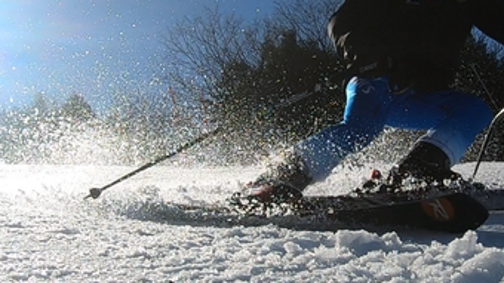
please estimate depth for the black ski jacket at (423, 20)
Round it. The depth is 3.3 m.
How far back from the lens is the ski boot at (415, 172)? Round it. Maybe 2.9 m.
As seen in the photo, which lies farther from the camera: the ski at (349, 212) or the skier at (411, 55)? the skier
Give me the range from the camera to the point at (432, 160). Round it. 2.9 m.
